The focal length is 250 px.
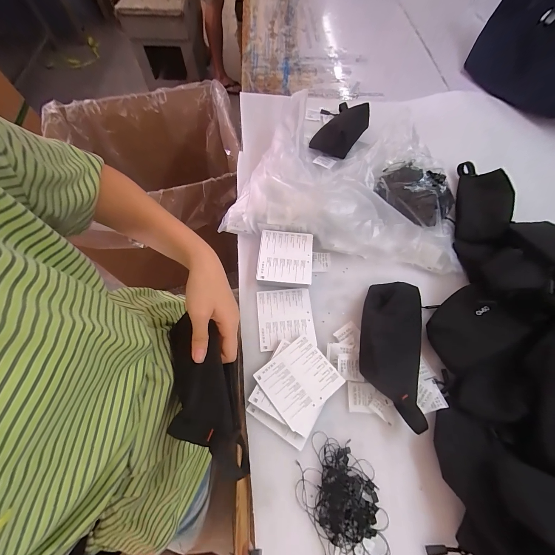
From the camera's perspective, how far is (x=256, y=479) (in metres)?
0.327

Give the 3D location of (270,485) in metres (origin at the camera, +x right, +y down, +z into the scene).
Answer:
(-0.009, 0.264, 0.323)

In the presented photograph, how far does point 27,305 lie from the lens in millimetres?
181

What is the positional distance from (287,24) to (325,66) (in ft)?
0.812

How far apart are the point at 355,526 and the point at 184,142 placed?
50.05 inches

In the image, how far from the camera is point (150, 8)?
136.7 cm

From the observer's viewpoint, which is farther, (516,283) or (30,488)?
(516,283)

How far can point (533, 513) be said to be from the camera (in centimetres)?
26.0

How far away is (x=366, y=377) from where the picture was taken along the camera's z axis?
0.368 m

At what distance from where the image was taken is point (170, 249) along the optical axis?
1.029 ft

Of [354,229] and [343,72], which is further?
[343,72]

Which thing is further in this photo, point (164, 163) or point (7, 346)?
point (164, 163)

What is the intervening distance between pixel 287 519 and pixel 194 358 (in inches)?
9.13

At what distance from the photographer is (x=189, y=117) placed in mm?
995

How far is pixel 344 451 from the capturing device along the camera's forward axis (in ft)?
1.114

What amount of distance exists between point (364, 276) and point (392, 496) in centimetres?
31.0

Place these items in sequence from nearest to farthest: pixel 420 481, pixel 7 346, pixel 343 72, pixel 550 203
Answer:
1. pixel 7 346
2. pixel 420 481
3. pixel 550 203
4. pixel 343 72

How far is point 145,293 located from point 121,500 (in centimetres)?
26.6

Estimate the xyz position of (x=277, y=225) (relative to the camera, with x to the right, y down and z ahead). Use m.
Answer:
(0.000, -0.092, 0.449)

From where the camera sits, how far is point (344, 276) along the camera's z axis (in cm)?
45.8

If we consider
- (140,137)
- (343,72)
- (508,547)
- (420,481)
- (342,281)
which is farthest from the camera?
(140,137)

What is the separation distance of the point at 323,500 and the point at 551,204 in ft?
2.901

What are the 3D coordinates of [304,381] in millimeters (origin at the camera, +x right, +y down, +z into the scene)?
(39, 149, 363)
